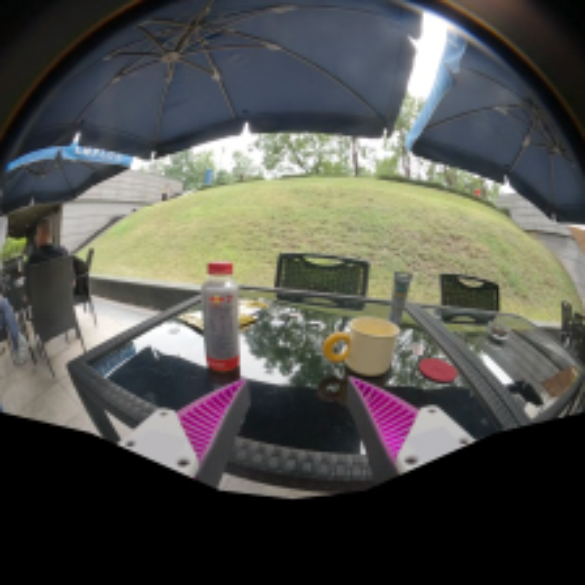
Operator: Is the camera more than 20 inches away from the light tan mug at (x=372, y=346)?
Robot: nope
Operator: whats closer to the camera the spot at pixel (x=458, y=197) or the spot at pixel (x=364, y=285)
Robot: The spot at pixel (x=364, y=285) is the nearer one.
Operator: Estimate how far from the lens the grassy slope at (x=314, y=220) is. (in inches) A rough figure will do.
Robot: Estimated at 155 inches.
Operator: What's the 3D distance the grassy slope at (x=314, y=220) to the light tan mug at (x=372, y=346), in inches? A rough figure will do.
Robot: Estimated: 152 inches.
Operator: How far away does the spot at pixel (x=210, y=254) sit from the point where this was shot, in inches? A rough figure will do.
Robot: It's 142 inches away.
Operator: Which is farther from the spot the photo was taken from, the spot at pixel (x=424, y=335) or the spot at pixel (x=317, y=233)?
Robot: Looks like the spot at pixel (x=317, y=233).
Operator: For this image, is the spot at pixel (x=306, y=327) less than 10 inches away from the camera?
Robot: nope
Operator: How far does the camera sit from the spot at pixel (x=116, y=369), in inches? A rough figure will do.
Robot: Around 12 inches.
